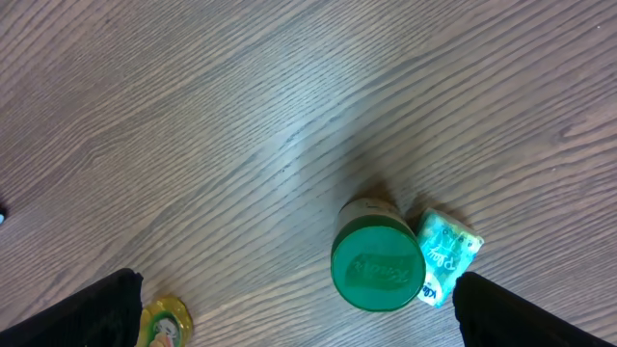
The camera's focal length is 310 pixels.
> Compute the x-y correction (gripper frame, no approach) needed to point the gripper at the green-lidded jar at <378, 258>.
Right 4.9 centimetres, then down 7.1 centimetres
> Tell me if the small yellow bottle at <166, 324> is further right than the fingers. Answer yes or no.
No
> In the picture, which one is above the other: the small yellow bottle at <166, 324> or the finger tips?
The finger tips
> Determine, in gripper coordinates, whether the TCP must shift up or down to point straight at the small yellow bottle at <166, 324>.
Down
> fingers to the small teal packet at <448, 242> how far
20.9 centimetres
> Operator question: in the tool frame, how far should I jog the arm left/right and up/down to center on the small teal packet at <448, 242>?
Right 12.0 centimetres, then down 9.2 centimetres
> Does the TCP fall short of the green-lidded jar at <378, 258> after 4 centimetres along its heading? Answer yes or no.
Yes
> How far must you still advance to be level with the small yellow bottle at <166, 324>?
14.7 centimetres
